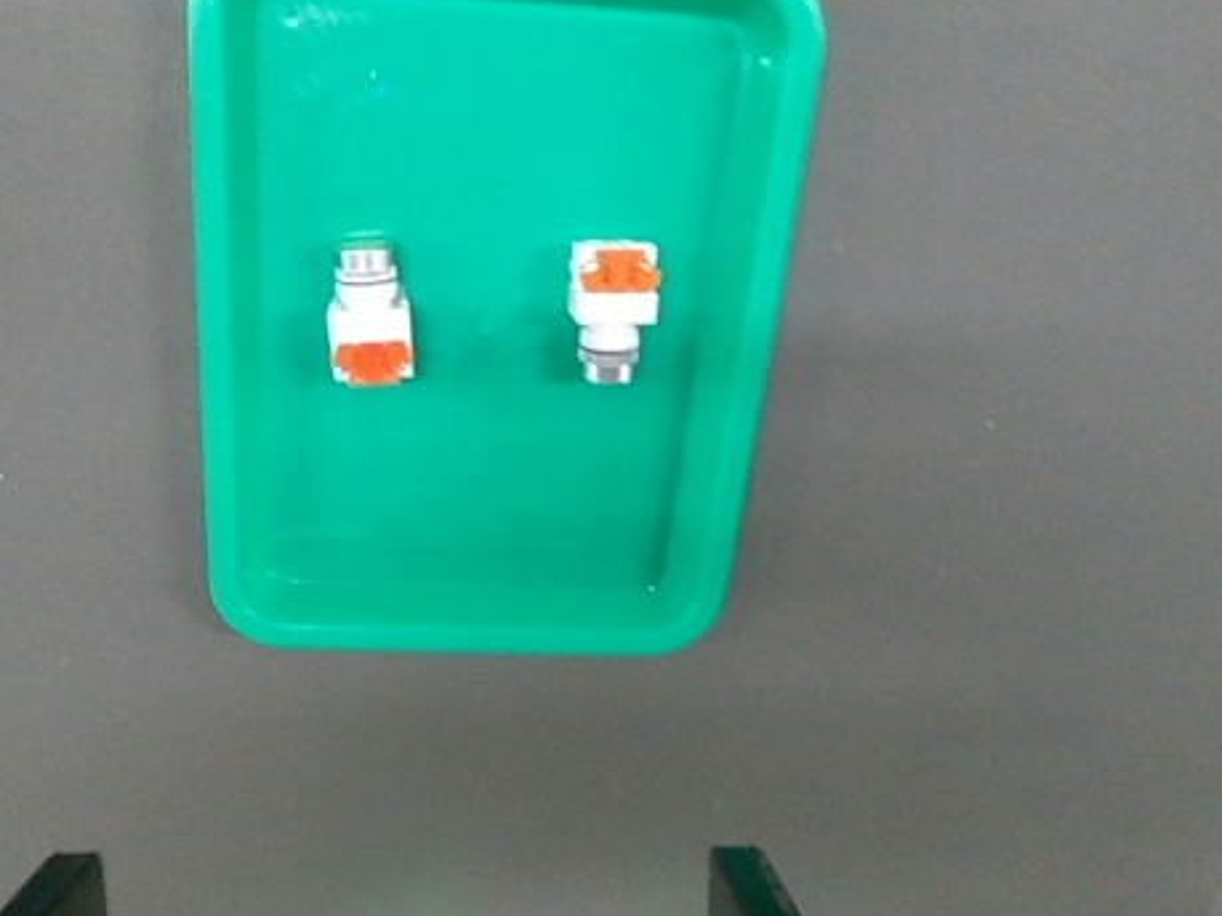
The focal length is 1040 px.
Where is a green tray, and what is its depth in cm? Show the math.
Location: (477, 97)
Opposite edges: (201, 272), (777, 314)
Apparent size = sqrt((777 - 201)**2 + (314 - 272)**2) = 578 px
Actual size ~ 26.2 cm
Depth = focal length * actual size / apparent size = 1040 * 26.2 / 578 = 47.1 cm
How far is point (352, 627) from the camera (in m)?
0.534
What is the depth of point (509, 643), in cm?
54.4
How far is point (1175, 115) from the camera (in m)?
0.483
